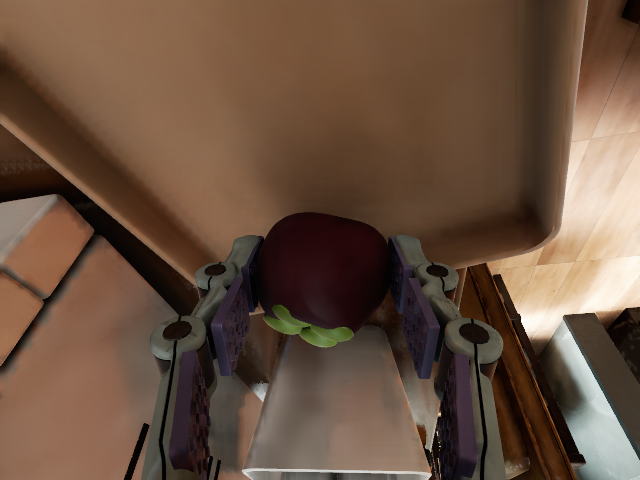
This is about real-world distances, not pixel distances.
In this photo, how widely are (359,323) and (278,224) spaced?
0.163 feet

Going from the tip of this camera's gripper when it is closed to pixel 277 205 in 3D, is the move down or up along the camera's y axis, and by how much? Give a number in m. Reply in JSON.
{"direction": "up", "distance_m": 0.034}

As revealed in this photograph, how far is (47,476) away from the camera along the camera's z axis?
0.481 feet

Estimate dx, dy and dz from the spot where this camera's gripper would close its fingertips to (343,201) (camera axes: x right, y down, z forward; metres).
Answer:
(0.010, -0.036, 0.041)

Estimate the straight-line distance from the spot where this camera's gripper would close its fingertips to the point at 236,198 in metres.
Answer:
0.074

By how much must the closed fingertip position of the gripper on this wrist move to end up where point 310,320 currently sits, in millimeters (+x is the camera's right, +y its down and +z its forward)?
(-6, 12, -26)

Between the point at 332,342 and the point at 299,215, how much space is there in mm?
53

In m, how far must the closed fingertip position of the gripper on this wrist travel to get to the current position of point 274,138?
0.068

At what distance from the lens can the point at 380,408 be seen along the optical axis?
0.227 meters

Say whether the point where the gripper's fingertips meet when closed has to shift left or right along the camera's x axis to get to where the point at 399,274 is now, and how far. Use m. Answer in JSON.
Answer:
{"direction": "right", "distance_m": 0.029}

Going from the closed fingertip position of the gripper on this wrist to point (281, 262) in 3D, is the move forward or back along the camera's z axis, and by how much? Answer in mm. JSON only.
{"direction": "back", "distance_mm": 25}

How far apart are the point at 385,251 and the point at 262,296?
5.1 centimetres

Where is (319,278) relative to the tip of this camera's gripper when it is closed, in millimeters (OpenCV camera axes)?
(-3, -2, -29)

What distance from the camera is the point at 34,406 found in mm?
145

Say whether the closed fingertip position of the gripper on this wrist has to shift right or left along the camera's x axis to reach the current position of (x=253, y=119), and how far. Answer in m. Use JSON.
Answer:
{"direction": "left", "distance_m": 0.032}

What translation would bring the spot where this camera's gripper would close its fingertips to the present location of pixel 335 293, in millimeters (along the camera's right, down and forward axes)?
(3, 3, -28)

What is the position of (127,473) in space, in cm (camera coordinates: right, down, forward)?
(-11.1, 13.4, 18.9)

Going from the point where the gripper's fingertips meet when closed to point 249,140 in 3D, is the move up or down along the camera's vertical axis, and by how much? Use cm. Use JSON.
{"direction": "up", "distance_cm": 6.2}

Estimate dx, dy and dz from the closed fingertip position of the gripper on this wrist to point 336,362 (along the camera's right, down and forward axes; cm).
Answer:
(1.0, 8.0, 11.7)

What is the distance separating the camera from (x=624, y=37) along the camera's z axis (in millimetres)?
783
